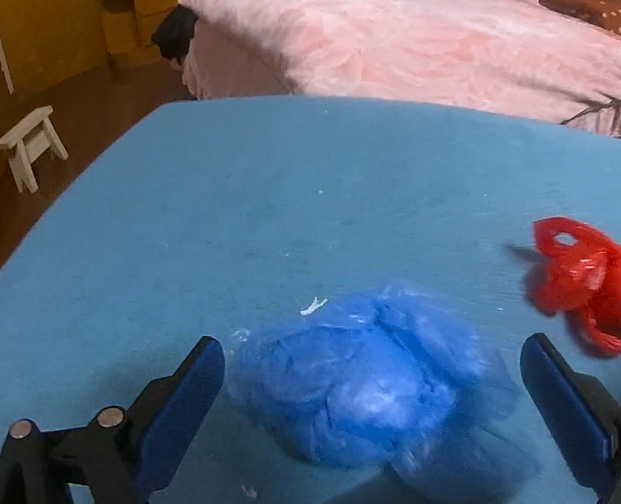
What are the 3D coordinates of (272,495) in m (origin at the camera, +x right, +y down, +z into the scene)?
(-0.018, 0.093, 0.120)

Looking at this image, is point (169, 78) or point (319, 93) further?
point (169, 78)

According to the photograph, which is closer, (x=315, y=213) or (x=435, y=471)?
(x=435, y=471)

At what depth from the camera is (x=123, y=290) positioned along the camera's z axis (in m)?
0.198

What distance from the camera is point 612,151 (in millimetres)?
266

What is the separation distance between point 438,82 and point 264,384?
1.505 feet

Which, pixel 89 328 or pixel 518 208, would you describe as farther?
pixel 518 208

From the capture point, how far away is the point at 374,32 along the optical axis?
45.4 centimetres

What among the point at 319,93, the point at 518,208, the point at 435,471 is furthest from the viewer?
the point at 319,93

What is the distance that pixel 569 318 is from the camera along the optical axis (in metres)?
0.156

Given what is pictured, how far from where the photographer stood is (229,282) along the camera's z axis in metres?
0.196

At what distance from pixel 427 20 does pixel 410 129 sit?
33.5 centimetres

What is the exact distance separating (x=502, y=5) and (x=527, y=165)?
3.359 ft

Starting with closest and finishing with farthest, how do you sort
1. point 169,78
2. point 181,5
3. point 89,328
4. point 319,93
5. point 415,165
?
point 89,328
point 415,165
point 319,93
point 181,5
point 169,78

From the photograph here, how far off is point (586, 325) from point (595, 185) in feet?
0.523

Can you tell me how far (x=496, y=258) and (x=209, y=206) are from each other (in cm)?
18.4

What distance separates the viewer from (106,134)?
155.1 cm

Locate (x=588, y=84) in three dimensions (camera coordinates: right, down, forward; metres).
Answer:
(0.551, -0.340, 0.535)

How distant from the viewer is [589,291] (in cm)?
13.8

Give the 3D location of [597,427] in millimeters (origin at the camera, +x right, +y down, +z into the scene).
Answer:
(59, 40, 55)

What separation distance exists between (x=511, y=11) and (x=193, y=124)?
970 mm

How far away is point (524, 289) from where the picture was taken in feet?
0.568

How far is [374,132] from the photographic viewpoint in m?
0.295
